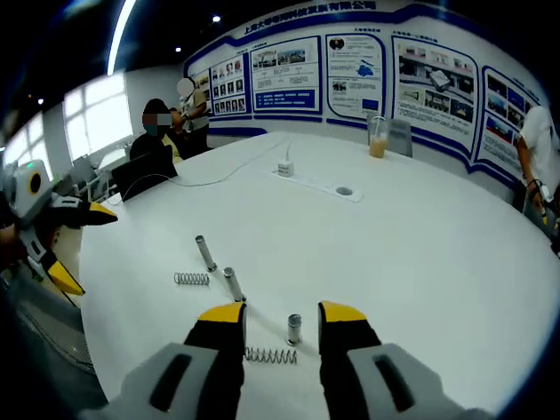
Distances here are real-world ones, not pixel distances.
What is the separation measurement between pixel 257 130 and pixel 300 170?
2.626 m

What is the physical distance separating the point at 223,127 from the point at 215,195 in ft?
11.268

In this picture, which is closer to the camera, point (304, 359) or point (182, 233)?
point (304, 359)

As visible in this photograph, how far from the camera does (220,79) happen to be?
2.712 m

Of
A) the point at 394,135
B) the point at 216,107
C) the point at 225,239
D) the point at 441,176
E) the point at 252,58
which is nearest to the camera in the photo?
the point at 225,239

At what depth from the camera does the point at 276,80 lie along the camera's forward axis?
213.8 centimetres

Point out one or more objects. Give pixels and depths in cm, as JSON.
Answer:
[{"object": "pin", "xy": [295, 329], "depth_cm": 13.1}]

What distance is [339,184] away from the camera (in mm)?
463

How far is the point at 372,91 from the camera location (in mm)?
1497

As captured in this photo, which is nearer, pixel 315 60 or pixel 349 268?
pixel 349 268

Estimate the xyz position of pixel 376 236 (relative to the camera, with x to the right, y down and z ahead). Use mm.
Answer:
(167, 45, 291)

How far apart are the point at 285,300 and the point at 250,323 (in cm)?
5.2

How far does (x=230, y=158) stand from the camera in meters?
0.695

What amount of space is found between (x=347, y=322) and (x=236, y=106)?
3.410m

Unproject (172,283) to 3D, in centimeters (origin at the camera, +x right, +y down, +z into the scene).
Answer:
(-15.5, 10.5, 22.2)

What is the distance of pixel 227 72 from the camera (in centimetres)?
253.4

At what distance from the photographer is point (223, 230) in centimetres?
32.5

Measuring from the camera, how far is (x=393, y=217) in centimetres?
33.4
